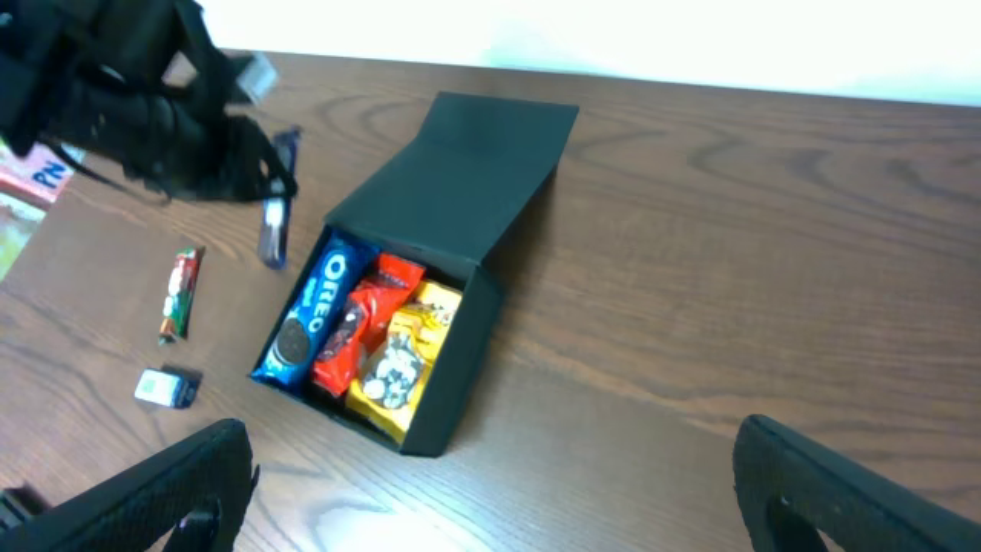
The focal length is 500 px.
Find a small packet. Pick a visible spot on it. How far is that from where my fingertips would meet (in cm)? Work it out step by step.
Where the fingertips would meet: pixel (484, 456), depth ≈ 9.5 cm
Small packet: pixel (387, 289), depth ≈ 52.0 cm
Forward = object depth - fingertip depth = 52.0 - 9.5 = 42.5 cm
Right of the fingertips ≈ -10.3 cm
Down from the fingertips ≈ -1.9 cm
Distance = √(forward² + right² + down²) = √(42.5² + (-10.3)² + (-1.9)²) = 43.8 cm
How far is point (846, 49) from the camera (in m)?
0.46
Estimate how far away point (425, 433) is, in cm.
45.4
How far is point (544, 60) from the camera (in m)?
0.62
